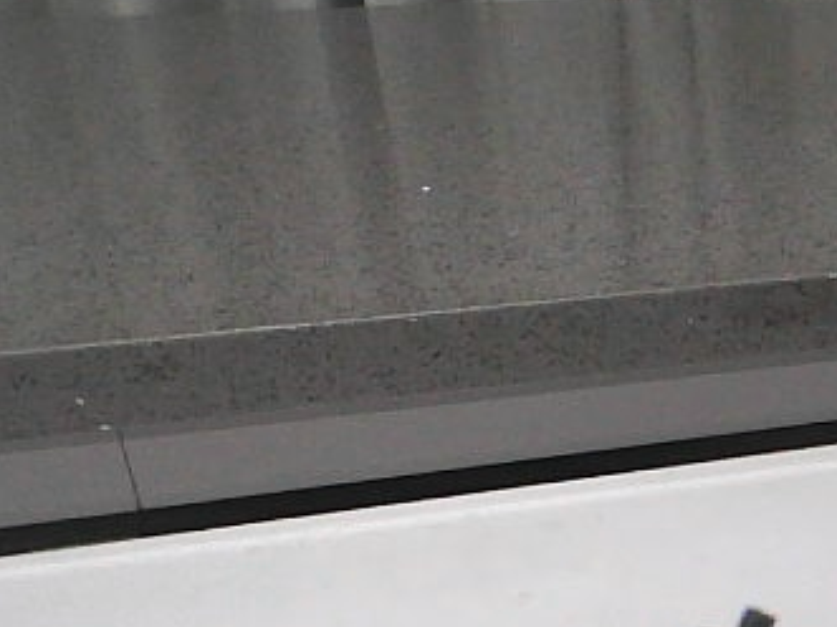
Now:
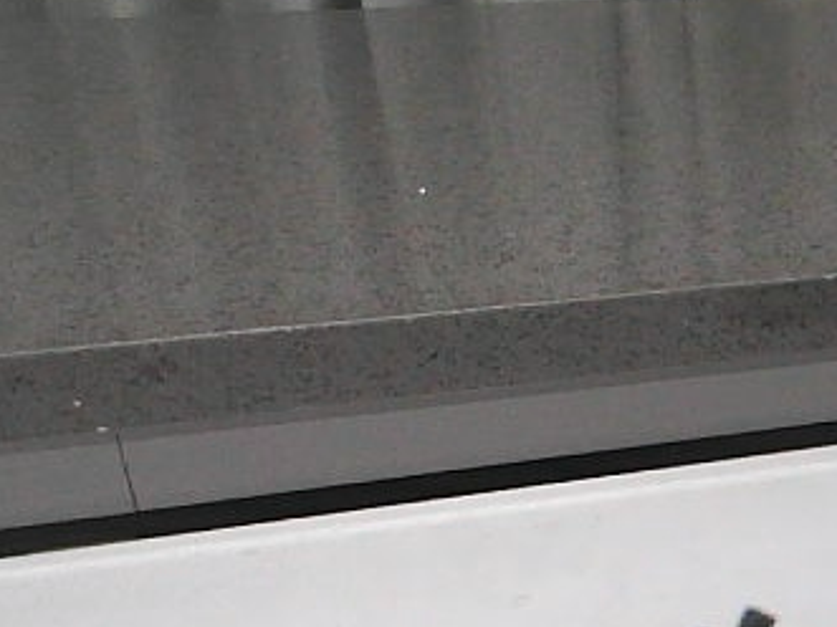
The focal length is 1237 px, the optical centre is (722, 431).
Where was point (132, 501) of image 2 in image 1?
[134, 500]
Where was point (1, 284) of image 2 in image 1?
[4, 282]
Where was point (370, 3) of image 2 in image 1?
[373, 1]
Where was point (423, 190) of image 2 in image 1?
[426, 189]
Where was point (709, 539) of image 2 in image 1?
[712, 538]
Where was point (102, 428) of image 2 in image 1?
[105, 426]
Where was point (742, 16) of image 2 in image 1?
[745, 14]
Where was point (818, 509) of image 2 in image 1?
[821, 508]
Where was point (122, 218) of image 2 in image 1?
[125, 216]
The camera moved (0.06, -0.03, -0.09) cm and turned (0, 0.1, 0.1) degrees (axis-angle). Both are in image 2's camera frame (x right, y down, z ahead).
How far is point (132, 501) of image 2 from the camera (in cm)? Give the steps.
Same point in image 1: (134, 500)
Lens distortion: small
Without the rotation = (134, 500) rotated by (0, -0.1, -0.1) degrees = (131, 501)
Parallax in x = 131 − 132 = -1 px, too small to triangulate
Depth ≈ 54.9 cm
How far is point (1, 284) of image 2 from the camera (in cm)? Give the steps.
Same point in image 1: (4, 282)
Lens distortion: small
Without the rotation = (4, 282) rotated by (0, -0.1, -0.1) degrees = (1, 283)
Parallax in y = 283 − 284 = -1 px, too small to triangulate
Depth ≈ 55.6 cm
